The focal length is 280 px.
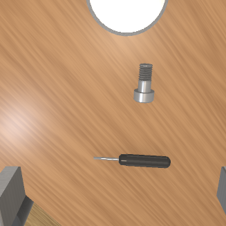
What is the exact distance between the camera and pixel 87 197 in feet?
1.353

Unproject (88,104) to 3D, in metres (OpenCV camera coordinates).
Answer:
(-0.031, -0.011, 0.363)

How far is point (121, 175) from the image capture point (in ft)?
1.311

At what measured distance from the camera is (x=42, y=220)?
1348mm

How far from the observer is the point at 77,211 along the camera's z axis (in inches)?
16.60

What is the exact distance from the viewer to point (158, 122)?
14.62 inches

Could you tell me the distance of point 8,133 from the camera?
14.89 inches

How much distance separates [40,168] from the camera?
0.396m

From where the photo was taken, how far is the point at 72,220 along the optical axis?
16.84 inches

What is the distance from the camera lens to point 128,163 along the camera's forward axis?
37.5 cm
